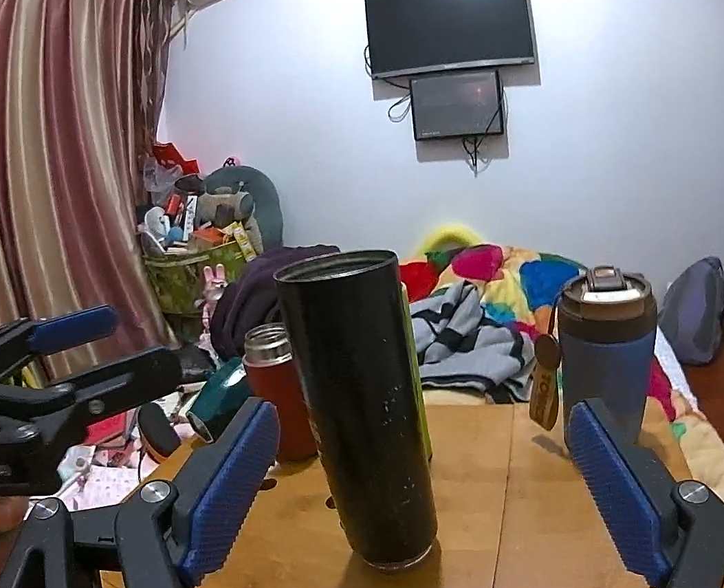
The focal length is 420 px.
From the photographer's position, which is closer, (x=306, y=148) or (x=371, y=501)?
(x=371, y=501)

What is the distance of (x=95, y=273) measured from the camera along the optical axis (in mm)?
1767

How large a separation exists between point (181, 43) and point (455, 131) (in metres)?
1.793

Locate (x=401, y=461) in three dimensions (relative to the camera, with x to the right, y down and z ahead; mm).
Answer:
(19, 90, 215)

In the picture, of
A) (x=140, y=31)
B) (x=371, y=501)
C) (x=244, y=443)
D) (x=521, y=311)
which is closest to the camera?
(x=244, y=443)

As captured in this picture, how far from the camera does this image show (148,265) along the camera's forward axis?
2.025 m

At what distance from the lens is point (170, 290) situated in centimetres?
203.5

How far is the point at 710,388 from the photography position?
1221 mm

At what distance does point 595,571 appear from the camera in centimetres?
20.2

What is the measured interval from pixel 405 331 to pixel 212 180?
7.388 ft

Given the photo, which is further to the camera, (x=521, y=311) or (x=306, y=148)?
(x=306, y=148)

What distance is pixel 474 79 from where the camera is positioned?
64.11 inches

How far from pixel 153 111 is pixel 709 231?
3050 mm

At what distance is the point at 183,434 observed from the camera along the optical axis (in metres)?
0.834

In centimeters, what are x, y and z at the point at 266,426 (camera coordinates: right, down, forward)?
(-2.7, 3.6, 11.0)

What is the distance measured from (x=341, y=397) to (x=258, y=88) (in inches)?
88.29

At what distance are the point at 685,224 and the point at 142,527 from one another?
2127 millimetres

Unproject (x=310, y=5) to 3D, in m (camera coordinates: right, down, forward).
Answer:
(-0.315, -1.465, 1.806)

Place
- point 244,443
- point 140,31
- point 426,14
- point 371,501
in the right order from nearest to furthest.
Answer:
point 244,443
point 371,501
point 426,14
point 140,31

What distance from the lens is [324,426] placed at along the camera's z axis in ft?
0.694

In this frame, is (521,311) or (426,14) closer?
(521,311)

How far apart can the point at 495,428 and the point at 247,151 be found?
7.063ft

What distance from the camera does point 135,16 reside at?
1.845 m
